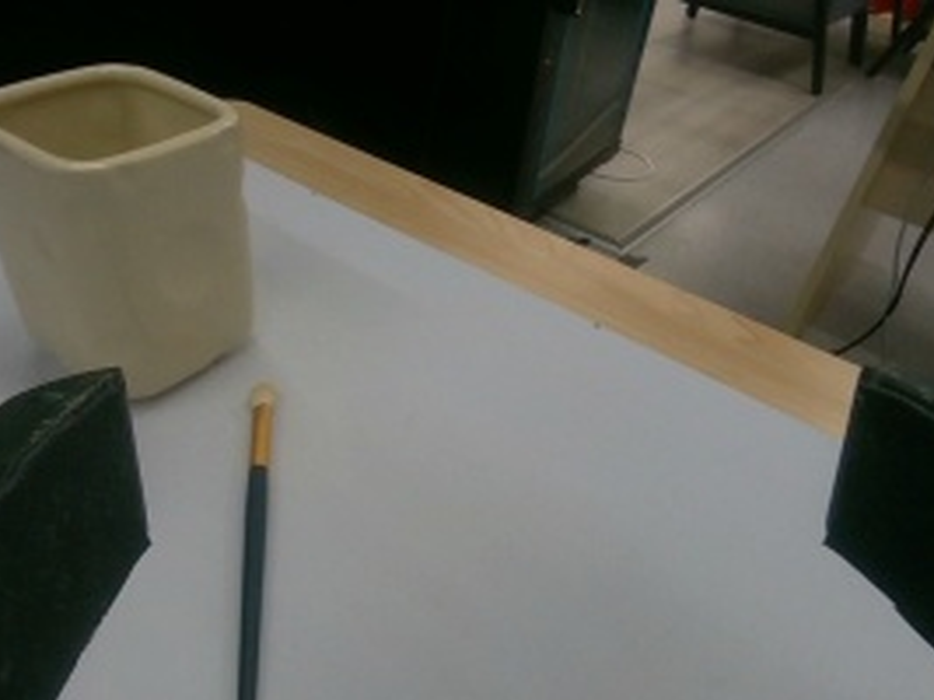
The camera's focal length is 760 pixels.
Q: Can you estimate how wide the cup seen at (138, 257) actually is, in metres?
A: Around 0.095 meters.
